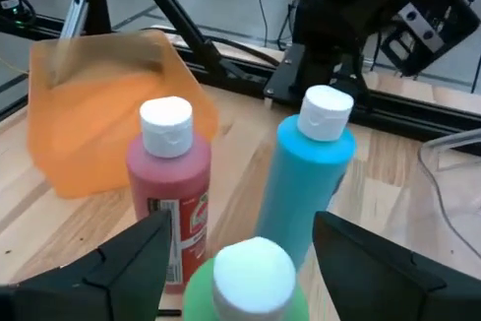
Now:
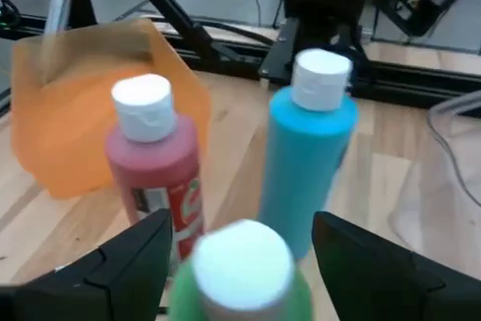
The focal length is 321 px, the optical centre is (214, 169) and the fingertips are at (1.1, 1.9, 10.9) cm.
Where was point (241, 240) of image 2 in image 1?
[253, 254]
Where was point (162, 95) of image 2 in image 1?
[185, 117]
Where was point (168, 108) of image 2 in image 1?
[188, 129]
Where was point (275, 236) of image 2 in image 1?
[282, 252]
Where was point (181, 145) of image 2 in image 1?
[196, 163]
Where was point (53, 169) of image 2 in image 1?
[64, 170]
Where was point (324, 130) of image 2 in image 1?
[325, 159]
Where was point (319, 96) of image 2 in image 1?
[323, 128]
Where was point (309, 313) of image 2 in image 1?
out of view
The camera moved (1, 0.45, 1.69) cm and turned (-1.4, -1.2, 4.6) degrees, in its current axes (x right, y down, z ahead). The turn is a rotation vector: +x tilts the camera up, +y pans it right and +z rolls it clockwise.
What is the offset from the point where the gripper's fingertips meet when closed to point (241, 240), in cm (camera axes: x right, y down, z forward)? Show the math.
Same point in image 1: (253, 254)
Lens distortion: small
Without the rotation = (253, 254) rotated by (1.4, 1.2, -4.6) degrees = (266, 242)
Parallax in x = 266 - 241 = 25 px
Pixels from centre = 266 - 214 = 52 px
Depth = (focal length * move right - pixels from centre * move ahead) / parallax = (321 * 1 - 52 * 1.69) / 25 = (321 - 87.88) / 25 = 233.12 / 25 = 9.3 cm
Right of the camera = (x - centre x) * depth / focal length = (241 - 214) * 9.3 / 321 = 0.8 cm
Down from the camera = (y - centre y) * depth / focal length = (240 - 169) * 9.3 / 321 = 2.1 cm
From the fingertips = (right, down, depth) - fingertips = (0.8, 2.1, 9.3) - (1.1, 1.9, 10.9) = (-0.3, 0.2, -1.6) cm
Between the fingers? yes
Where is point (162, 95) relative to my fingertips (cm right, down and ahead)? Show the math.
Same point in image 1: (185, 117)
Lens distortion: small
Without the rotation = (185, 117) rotated by (1.4, 1.2, -4.6) degrees = (187, 111)
Parallax in x = 187 - 162 = 25 px
Pixels from centre = 187 - 214 = -27 px
Depth = (focal length * move right - pixels from centre * move ahead) / parallax = (321 * 1 - (-27) * 1.69) / 25 = (321 - (-45.63)) / 25 = 366.63 / 25 = 14.7 cm
Right of the camera = (x - centre x) * depth / focal length = (162 - 214) * 14.7 / 321 = -2.4 cm
Down from the camera = (y - centre y) * depth / focal length = (95 - 169) * 14.7 / 321 = -3.4 cm
From the fingertips = (right, down, depth) - fingertips = (-2.4, -3.4, 14.7) - (1.1, 1.9, 10.9) = (-3.5, -5.3, 3.8) cm
Between the fingers? no
